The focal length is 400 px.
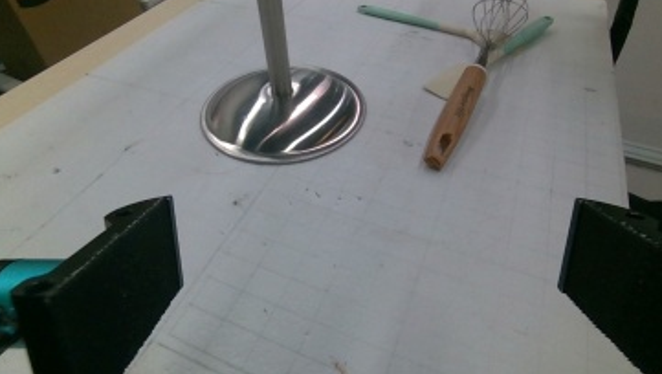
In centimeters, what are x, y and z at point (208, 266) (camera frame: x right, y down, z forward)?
(-7.8, 5.1, 25.1)

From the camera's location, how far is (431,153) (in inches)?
11.87

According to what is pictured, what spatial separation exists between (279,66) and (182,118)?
10.3 centimetres

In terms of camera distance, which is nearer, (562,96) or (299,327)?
(299,327)

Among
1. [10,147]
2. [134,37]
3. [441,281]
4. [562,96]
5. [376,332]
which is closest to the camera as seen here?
[376,332]

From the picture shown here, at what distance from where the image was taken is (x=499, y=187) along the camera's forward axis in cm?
29.4

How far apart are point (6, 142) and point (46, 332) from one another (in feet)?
1.236

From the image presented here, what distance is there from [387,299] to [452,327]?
0.038 m

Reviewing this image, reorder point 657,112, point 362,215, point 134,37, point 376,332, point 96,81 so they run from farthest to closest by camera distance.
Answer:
1. point 657,112
2. point 134,37
3. point 96,81
4. point 362,215
5. point 376,332

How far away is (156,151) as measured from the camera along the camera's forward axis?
0.329 meters

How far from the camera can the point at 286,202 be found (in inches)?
11.31

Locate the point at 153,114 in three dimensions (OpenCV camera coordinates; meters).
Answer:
(-0.163, -0.066, 0.363)

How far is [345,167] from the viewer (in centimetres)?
31.1

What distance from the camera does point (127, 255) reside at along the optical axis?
7.6 centimetres

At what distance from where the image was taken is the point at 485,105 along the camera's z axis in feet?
1.193

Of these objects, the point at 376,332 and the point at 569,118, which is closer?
the point at 376,332

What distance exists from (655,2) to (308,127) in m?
1.137

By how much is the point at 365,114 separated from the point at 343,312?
189mm

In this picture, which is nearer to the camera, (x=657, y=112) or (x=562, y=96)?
(x=562, y=96)

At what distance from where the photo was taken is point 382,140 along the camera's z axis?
33.3cm

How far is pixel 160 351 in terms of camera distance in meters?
0.214

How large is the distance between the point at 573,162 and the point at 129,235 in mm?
328

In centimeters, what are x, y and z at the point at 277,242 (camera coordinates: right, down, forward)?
(-3.5, 3.7, 26.3)
